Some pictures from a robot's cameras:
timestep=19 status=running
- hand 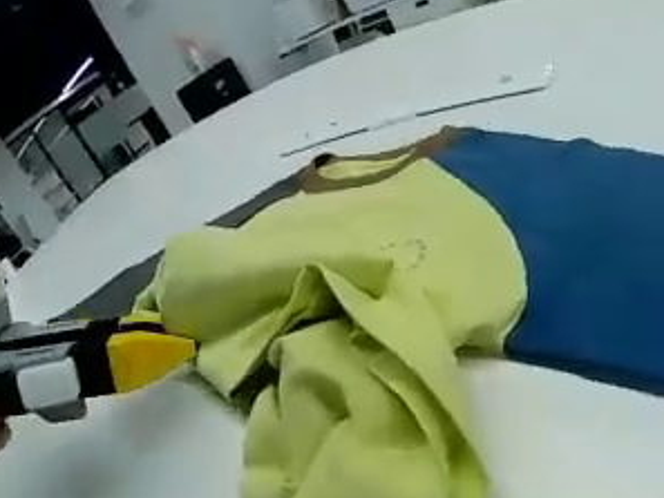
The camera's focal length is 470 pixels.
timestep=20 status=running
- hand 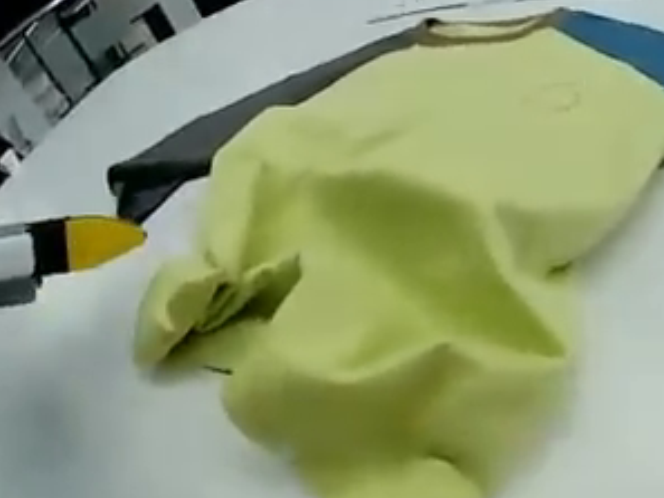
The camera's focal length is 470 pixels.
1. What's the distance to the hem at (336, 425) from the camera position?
14 centimeters.
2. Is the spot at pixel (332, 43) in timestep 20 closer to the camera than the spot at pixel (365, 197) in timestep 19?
No.
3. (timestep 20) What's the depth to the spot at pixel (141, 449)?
19 centimeters.
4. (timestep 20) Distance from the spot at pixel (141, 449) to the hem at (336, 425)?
12 centimeters.
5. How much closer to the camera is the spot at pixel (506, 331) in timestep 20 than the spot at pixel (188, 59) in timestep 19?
252 centimeters.
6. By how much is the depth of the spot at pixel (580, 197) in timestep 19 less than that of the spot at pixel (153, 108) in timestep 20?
47 centimeters.
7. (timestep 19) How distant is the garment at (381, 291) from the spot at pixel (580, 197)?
11 centimeters.
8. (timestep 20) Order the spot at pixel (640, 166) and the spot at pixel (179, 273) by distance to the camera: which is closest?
The spot at pixel (640, 166).
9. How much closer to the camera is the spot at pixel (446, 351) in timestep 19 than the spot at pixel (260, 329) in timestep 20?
7 centimeters.
